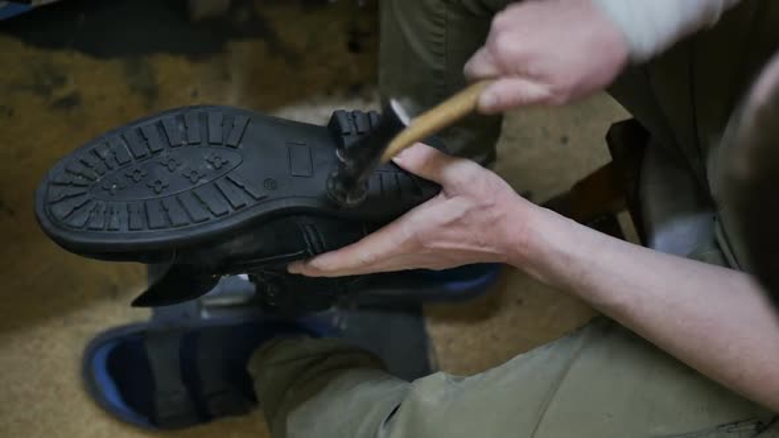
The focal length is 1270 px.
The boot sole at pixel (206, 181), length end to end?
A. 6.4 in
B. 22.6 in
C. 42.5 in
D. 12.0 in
D.
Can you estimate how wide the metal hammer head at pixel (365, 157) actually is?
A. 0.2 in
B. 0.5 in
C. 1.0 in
C.
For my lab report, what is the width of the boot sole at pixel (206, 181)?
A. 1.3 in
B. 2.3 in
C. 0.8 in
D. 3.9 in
D.
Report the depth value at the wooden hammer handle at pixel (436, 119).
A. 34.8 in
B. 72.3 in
A.
